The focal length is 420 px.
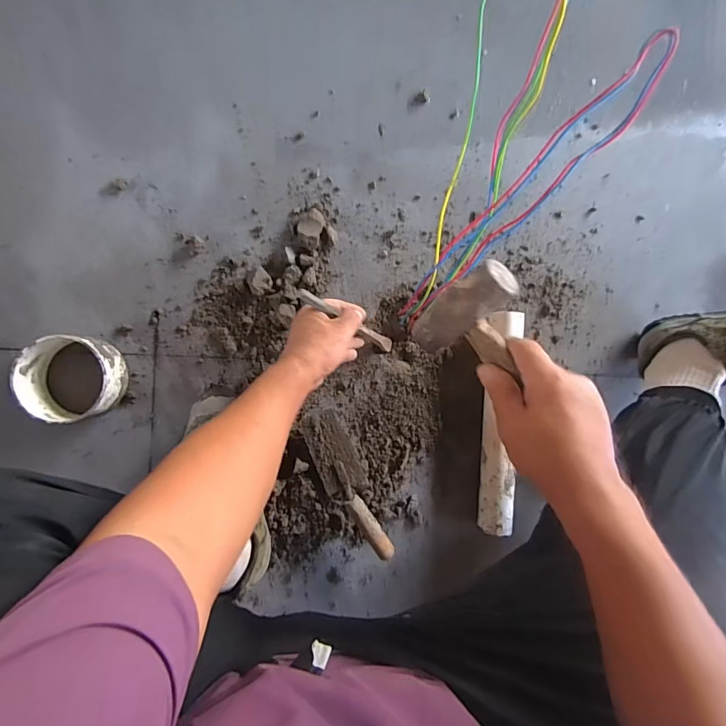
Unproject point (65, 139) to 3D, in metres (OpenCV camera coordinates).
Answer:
(-0.411, -0.309, 0.586)

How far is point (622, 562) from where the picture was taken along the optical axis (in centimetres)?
28.4

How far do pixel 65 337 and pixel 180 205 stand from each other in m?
0.237

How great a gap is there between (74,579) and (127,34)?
0.730 meters

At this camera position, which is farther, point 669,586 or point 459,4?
point 459,4

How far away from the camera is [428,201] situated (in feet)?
2.141

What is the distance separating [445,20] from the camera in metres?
0.662

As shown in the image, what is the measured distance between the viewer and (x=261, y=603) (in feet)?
2.029

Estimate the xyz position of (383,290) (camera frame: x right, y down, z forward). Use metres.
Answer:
(0.032, -0.110, 0.645)

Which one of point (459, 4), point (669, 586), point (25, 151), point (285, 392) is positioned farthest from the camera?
point (459, 4)

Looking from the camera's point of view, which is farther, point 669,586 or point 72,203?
point 72,203

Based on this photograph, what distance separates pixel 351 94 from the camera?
643 mm

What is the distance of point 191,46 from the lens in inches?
24.44

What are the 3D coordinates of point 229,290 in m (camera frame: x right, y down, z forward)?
(-0.194, -0.105, 0.616)

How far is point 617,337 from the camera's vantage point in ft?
2.277

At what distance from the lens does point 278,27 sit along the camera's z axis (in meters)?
0.634

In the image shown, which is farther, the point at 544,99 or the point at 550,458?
the point at 544,99

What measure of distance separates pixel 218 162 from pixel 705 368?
740mm

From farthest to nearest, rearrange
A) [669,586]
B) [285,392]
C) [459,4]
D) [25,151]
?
[459,4] > [25,151] > [285,392] > [669,586]

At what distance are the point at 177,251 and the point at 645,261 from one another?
2.431 ft

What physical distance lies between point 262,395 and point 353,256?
319 millimetres

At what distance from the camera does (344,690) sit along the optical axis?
268 mm

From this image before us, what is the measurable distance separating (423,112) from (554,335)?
405 mm
